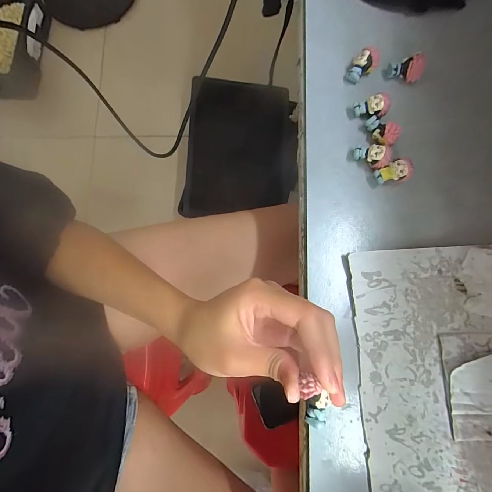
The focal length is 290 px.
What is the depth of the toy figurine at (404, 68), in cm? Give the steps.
Endpoints: (383, 77), (425, 61)
True span ≈ 4.0 cm
Span in pixels = √((425 − 383)² + (77 − 61)²) = 45 px
Depth = focal length × true span / span in pixels = 290 × 4.0 / 45 = 25.8 cm
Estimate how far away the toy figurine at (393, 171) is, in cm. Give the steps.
Endpoints: (376, 181), (411, 163)
True span ≈ 3.3 cm
Span in pixels = √((411 − 376)² + (181 − 163)²) = 39 px
Depth = focal length × true span / span in pixels = 290 × 3.3 / 39 = 24.5 cm
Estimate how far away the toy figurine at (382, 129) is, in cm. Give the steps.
Endpoints: (363, 124), (399, 137)
True span ≈ 3.2 cm
Span in pixels = √((399 − 363)² + (137 − 124)²) = 38 px
Depth = focal length × true span / span in pixels = 290 × 3.2 / 38 = 24.4 cm
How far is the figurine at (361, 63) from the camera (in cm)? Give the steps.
Endpoints: (376, 50), (346, 81)
True span ≈ 3.9 cm
Span in pixels = √((376 − 346)² + (81 − 50)²) = 43 px
Depth = focal length × true span / span in pixels = 290 × 3.9 / 43 = 26.3 cm
